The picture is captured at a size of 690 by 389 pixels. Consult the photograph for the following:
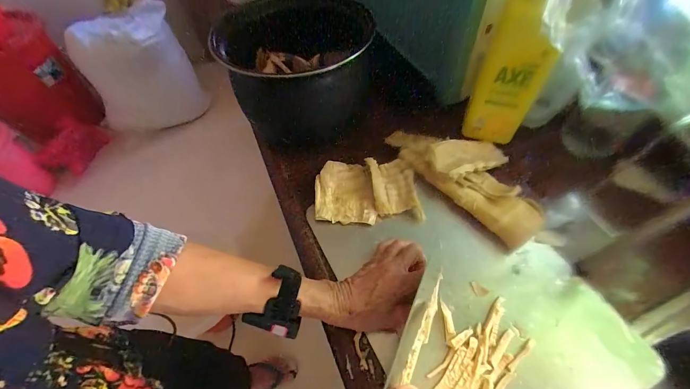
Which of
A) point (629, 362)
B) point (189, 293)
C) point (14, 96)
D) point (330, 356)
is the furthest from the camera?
point (14, 96)

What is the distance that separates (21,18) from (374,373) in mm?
1946

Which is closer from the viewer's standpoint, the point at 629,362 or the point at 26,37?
the point at 629,362

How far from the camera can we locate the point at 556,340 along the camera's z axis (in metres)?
0.350

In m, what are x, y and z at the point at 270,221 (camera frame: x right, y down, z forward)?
(-0.523, 0.189, 2.102)

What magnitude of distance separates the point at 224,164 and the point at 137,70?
713mm

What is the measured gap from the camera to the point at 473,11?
433 millimetres

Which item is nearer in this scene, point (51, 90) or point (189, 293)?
point (189, 293)

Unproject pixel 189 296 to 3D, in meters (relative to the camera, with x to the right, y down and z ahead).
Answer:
(-0.143, 0.094, 0.274)

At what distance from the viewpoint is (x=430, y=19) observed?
0.330m

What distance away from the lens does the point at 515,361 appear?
0.334 m

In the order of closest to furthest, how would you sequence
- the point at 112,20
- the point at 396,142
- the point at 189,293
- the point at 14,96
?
1. the point at 189,293
2. the point at 396,142
3. the point at 112,20
4. the point at 14,96

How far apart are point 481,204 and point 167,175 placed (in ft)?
6.020

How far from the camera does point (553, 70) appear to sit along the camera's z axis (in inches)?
17.19

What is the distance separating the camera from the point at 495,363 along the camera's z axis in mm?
333

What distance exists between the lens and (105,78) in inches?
53.72

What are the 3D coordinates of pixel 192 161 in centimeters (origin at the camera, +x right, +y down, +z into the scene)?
(-95.5, -20.8, 186.9)

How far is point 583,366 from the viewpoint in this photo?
33.3 cm

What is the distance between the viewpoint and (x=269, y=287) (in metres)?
0.316

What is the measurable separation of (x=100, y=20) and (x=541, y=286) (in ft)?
5.799

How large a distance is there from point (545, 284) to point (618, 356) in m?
0.098

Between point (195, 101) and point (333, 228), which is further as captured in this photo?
point (195, 101)

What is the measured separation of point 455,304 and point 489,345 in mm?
55
